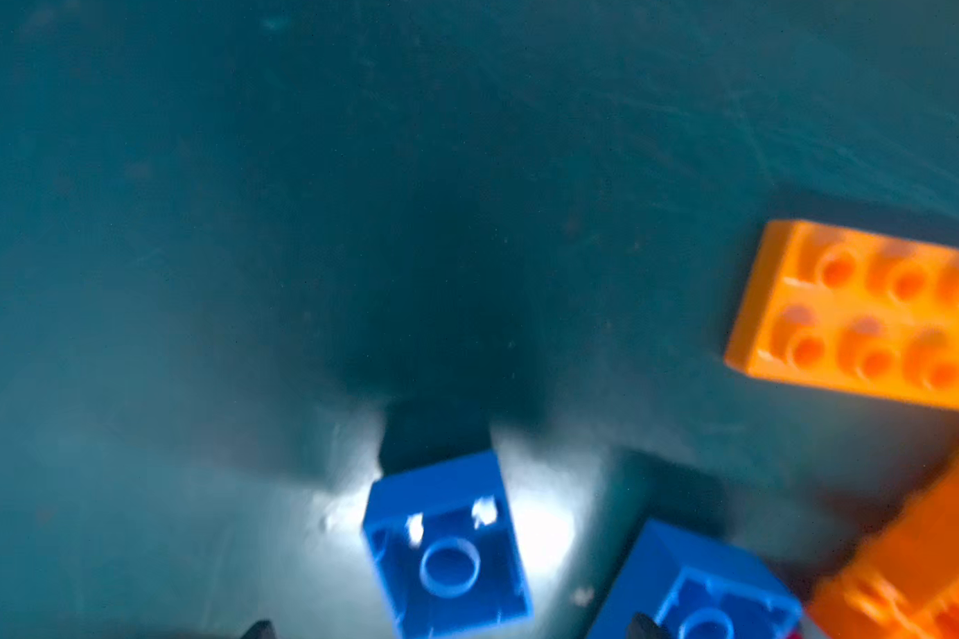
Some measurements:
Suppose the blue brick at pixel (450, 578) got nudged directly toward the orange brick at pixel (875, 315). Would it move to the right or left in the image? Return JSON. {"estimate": "right"}
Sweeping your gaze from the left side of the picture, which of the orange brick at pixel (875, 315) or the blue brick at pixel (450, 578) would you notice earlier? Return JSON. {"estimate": "the blue brick"}
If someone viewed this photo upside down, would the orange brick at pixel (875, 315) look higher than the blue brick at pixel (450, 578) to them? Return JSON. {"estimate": "no"}
